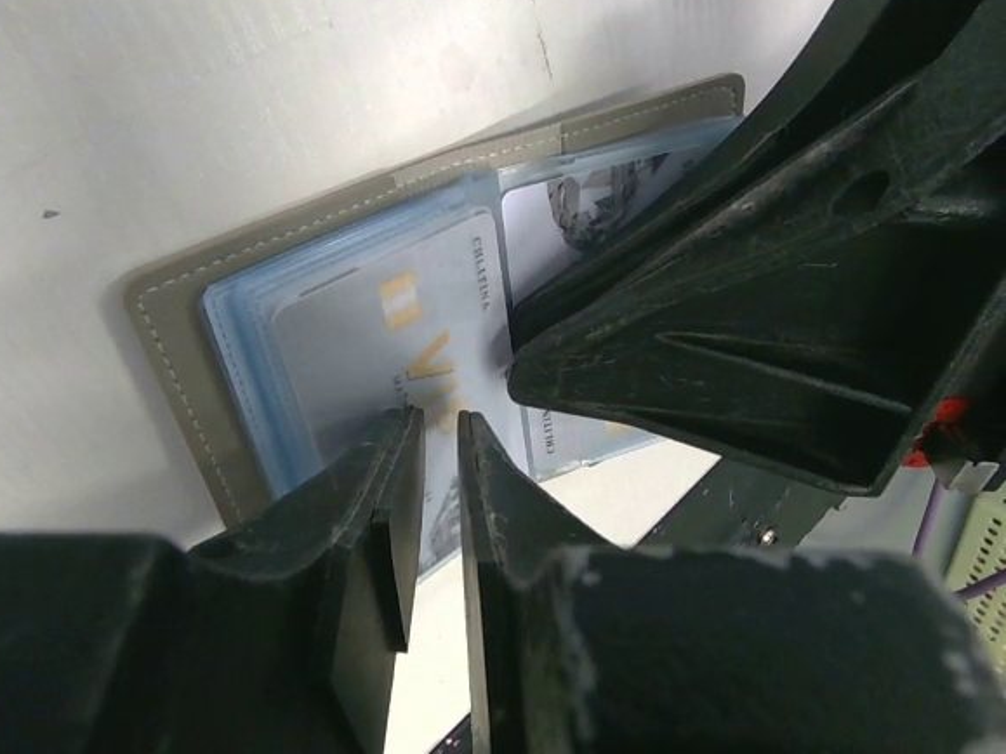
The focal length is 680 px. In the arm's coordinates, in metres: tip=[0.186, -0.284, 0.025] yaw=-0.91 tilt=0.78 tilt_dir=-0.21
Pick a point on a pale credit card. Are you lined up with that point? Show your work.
Pale credit card: pixel (364, 337)
Spot straight below the gripper: (413, 401)
Offset right in the image ≈ -0.011 m
Offset up in the image ≈ 0.018 m
Image right, in the arm's axes = (cos(yaw), sin(yaw)) = (cos(-0.91), sin(-0.91)) = (0.614, -0.790)
Image up, in the arm's axes = (-sin(yaw), cos(yaw)) = (0.790, 0.614)
Move = offset right × image right + offset up × image up = -0.011 × (0.614, -0.790) + 0.018 × (0.790, 0.614) = (0.007, 0.020) m
Target = tip + move = (0.186, -0.284) + (0.007, 0.020) = (0.193, -0.264) m
Distance to move = √(0.007² + 0.020²) = 0.021 m
Lined up (within 0.02 m)? 0.021 ≥ 0.02, so no
